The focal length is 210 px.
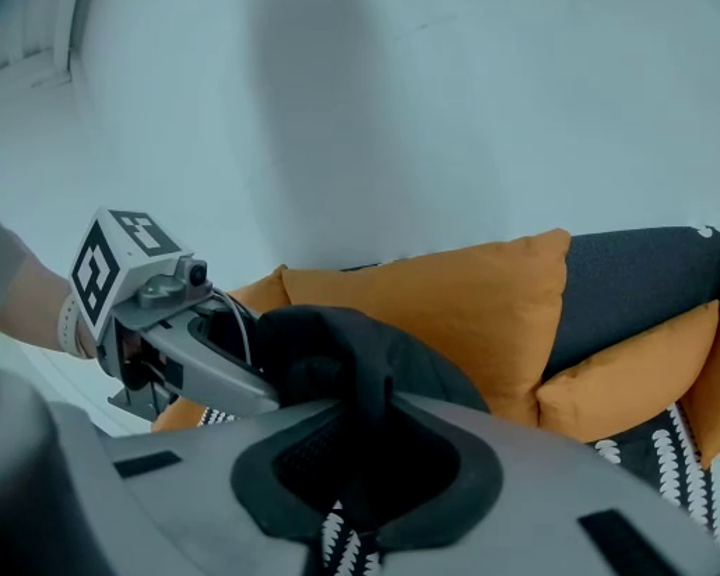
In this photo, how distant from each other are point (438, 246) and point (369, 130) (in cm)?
24.8

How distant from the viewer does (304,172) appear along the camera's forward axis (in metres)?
0.401

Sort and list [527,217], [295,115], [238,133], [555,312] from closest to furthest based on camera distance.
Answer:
[555,312], [527,217], [295,115], [238,133]

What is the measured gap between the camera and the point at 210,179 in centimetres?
49.9

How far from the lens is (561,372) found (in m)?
0.226

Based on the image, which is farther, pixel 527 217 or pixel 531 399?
pixel 527 217

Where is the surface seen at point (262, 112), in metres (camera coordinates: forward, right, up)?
(0.353, -0.217, 0.372)

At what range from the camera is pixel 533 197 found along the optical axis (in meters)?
0.264

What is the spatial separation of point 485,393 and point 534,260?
18.9 cm

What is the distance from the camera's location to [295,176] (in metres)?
0.413

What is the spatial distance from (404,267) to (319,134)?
0.986 ft

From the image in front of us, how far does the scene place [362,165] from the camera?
35.2 cm

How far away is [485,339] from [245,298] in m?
0.554

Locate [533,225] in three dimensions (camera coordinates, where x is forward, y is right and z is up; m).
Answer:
(0.288, 0.297, 0.106)

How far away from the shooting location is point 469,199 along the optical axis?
12.43 inches

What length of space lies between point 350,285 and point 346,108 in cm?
31.2

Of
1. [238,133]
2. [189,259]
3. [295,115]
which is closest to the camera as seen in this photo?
[189,259]

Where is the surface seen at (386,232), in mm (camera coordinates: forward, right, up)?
(413, 53, 111)

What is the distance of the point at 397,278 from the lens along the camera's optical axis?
11.90 inches

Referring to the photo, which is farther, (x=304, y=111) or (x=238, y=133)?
(x=238, y=133)

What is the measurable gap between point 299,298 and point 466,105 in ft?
1.440

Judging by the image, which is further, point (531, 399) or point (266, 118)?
point (266, 118)

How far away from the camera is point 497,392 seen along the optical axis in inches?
9.53
